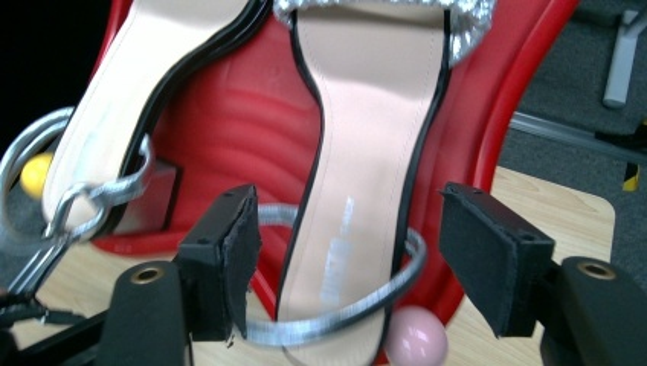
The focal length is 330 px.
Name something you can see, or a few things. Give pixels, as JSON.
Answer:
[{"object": "ankle strap", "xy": [336, 316]}]

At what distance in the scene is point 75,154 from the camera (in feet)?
0.606

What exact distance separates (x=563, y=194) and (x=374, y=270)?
0.501m

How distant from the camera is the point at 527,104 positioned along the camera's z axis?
51.98 inches

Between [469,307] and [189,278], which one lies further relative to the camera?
[469,307]

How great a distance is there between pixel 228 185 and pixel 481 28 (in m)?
0.166

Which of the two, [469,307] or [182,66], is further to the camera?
[469,307]

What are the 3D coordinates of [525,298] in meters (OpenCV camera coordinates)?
(0.043, 0.025, 0.070)

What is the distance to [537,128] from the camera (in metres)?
1.280

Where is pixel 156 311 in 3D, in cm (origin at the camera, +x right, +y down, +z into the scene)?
(-2.8, 2.2, 5.6)

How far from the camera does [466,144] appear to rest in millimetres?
172

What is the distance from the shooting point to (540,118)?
50.98 inches

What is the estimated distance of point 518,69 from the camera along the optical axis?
0.160 meters

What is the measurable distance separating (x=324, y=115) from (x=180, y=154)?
10.5cm

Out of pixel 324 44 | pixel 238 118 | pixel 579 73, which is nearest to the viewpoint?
pixel 324 44

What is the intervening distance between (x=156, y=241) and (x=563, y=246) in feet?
1.769

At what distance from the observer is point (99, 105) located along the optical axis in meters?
0.185

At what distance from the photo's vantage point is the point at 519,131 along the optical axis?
4.280 ft
